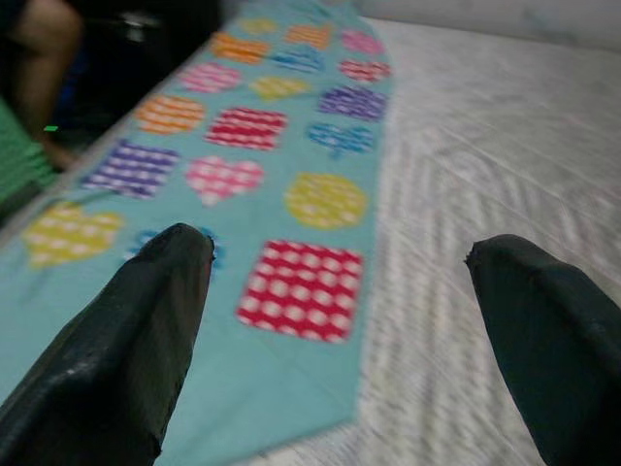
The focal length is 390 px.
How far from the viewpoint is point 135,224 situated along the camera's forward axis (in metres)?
0.545

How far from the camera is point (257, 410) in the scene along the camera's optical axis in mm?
377

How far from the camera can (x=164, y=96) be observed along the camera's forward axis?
79.0 cm

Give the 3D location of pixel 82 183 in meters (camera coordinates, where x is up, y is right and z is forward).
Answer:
(0.072, -0.342, 0.594)

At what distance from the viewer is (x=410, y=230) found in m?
0.565

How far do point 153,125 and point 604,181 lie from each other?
2.621 ft

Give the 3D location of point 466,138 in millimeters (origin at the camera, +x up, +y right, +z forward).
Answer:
(176, 298, 752)

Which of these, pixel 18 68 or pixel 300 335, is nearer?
pixel 300 335

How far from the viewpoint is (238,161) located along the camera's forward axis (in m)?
0.656

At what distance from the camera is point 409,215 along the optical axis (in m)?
0.588

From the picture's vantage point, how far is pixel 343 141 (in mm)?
716

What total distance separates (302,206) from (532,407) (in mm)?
516

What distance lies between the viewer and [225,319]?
44.4 centimetres

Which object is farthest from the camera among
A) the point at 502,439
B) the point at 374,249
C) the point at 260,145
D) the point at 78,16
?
the point at 78,16

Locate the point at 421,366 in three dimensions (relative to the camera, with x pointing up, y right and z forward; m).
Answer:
(-0.145, 0.119, 0.422)

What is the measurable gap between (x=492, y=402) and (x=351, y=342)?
0.498ft

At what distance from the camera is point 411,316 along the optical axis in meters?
0.465

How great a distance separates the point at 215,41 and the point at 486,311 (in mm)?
1047

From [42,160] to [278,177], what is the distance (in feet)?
2.691

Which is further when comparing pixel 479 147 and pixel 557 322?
pixel 479 147

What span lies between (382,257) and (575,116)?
2.088ft

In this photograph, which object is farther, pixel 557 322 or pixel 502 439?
pixel 502 439

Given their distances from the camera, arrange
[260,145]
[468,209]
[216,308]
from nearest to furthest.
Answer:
[216,308] < [468,209] < [260,145]
